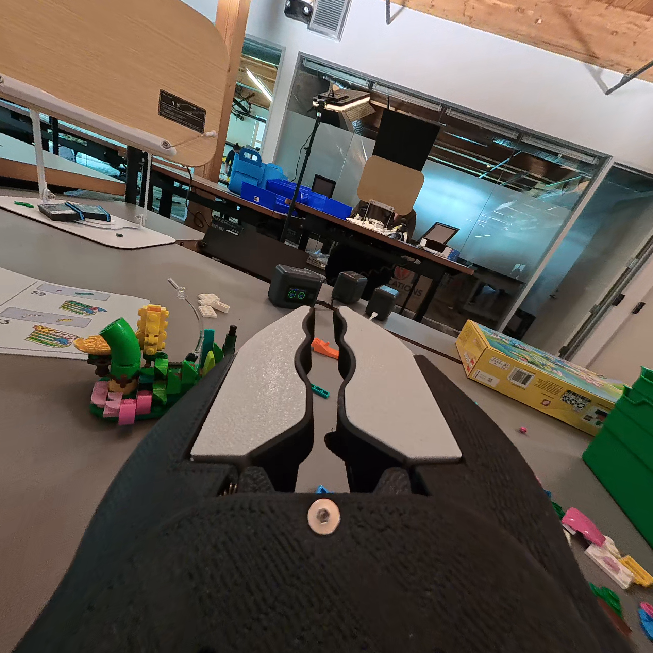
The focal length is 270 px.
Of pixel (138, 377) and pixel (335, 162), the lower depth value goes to pixel (138, 377).
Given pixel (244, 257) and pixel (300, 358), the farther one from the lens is pixel (244, 257).
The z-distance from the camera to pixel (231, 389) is 8.1 centimetres.
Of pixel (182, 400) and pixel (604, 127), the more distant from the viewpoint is pixel (604, 127).
